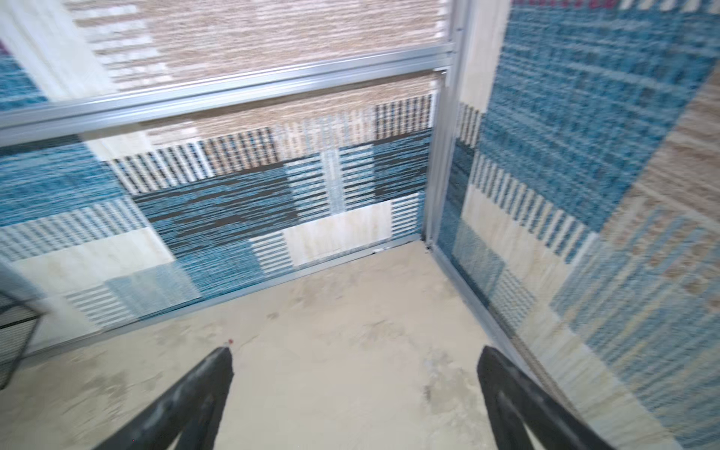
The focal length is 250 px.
Operator: Work out how far point 171,413 is from the camera's viewpoint.
1: 10.5 cm
2: 4.1 cm
3: 2.6 cm
4: 6.6 cm
Robot: 4
Operator: Estimate the true distance between point 611,151 and point 585,431.
1: 6.5 cm
2: 30.9 cm
3: 14.1 cm
Robot: 2
Operator: Does point 634,58 fall at a range of less than 50 cm from the camera?
1: No
2: Yes
Robot: 2
Operator: Say how much deeper point 181,72 sits than point 611,151.
1: 7.3 cm
2: 14.0 cm
Robot: 1
Operator: Please compute the straight-line distance between point 307,41 and point 181,72.
1: 17.1 cm
2: 35.4 cm
3: 8.3 cm
4: 73.2 cm
Robot: 1
